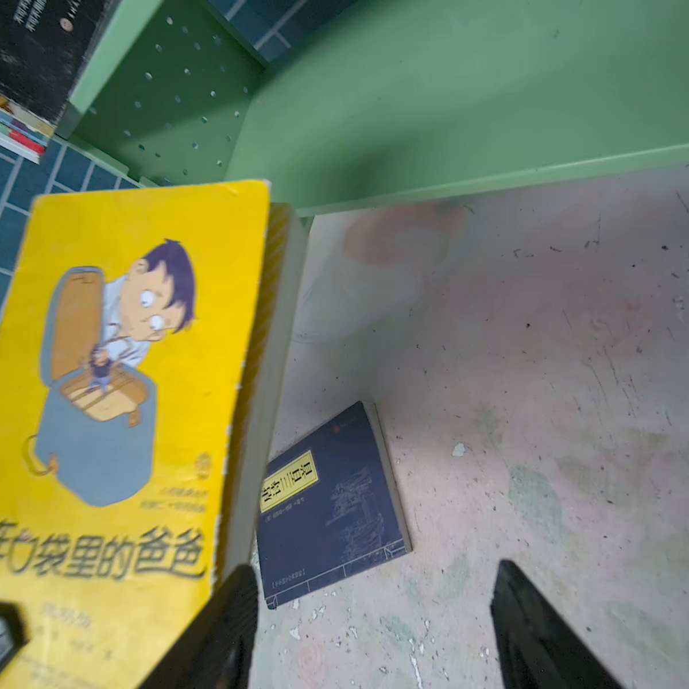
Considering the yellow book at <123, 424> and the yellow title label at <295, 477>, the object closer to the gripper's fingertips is the yellow book.
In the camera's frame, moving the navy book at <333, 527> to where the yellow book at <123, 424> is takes 2.8 inches to the left, 4.8 inches up and 7.9 inches back.
